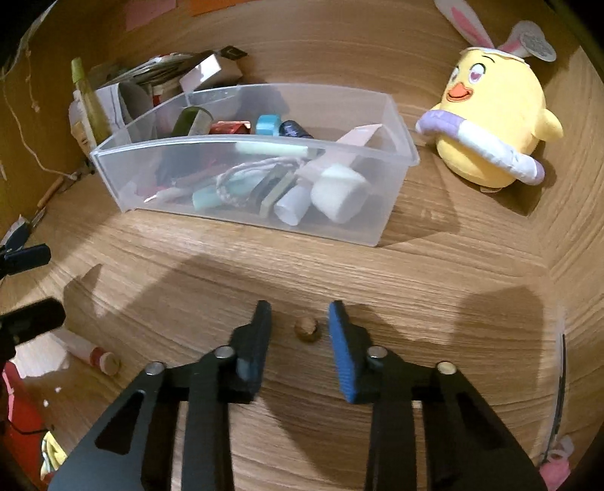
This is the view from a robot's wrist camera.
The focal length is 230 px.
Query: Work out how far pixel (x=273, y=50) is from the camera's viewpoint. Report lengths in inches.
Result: 10.1
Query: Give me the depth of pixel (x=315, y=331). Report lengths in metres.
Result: 0.121
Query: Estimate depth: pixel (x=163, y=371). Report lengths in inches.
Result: 2.4
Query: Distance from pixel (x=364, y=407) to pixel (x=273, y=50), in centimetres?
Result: 42.4
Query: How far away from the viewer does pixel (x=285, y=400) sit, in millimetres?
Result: 99
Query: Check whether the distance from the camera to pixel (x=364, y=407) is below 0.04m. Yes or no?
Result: No
